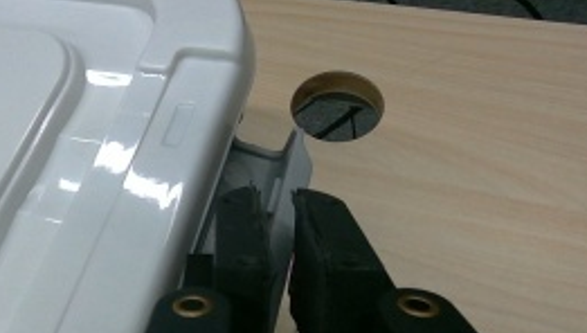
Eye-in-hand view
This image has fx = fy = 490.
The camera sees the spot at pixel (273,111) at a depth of 271 millimetres.
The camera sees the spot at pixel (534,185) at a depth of 240 millimetres.
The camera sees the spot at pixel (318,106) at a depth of 281 millimetres.
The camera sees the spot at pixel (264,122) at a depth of 267 millimetres.
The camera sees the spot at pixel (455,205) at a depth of 235 millimetres.
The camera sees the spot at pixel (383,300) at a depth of 73 millimetres.
